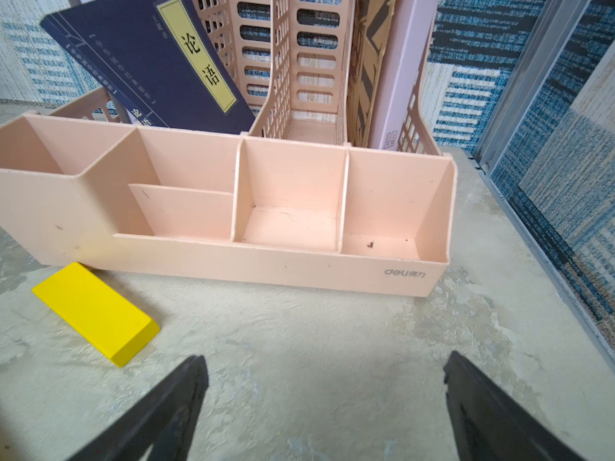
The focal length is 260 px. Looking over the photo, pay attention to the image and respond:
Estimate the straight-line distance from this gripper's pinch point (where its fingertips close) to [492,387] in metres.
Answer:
0.052

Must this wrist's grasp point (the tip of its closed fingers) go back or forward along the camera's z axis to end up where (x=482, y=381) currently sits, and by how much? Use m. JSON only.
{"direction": "back", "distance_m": 0.020}

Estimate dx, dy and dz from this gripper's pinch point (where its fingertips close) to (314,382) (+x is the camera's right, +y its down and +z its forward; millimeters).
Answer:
(-3, 46, 80)

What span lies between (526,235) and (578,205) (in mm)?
61

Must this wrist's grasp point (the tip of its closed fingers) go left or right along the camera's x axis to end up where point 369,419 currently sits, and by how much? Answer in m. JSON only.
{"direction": "right", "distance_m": 0.032}

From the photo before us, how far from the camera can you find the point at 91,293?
0.660ft

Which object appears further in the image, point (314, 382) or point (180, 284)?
point (180, 284)

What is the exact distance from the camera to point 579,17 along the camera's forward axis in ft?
0.962

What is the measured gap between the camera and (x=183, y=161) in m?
0.219

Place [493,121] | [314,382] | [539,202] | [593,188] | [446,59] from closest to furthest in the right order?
[314,382], [593,188], [539,202], [446,59], [493,121]

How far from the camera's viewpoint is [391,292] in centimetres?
21.2

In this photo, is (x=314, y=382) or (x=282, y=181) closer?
(x=314, y=382)

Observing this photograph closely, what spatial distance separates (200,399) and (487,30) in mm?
499

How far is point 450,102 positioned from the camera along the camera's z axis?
406 mm

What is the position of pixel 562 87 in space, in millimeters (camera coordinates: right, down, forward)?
(332, -173, 310)

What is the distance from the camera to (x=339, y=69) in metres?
0.390

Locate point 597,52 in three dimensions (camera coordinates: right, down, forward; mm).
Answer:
(333, -191, 271)

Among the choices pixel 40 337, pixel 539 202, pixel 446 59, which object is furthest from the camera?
pixel 446 59

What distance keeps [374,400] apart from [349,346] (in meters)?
0.036

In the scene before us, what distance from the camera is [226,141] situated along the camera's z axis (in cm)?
20.3

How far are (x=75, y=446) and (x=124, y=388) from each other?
3.0 cm

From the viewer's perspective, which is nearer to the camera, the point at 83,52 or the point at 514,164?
the point at 83,52

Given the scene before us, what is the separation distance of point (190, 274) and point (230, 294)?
0.114 ft

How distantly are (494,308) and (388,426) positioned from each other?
13.6 cm

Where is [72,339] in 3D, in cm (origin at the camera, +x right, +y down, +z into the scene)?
(-16.4, 7.1, 19.5)

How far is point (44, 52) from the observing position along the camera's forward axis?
16.66 inches

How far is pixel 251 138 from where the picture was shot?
20.0 cm
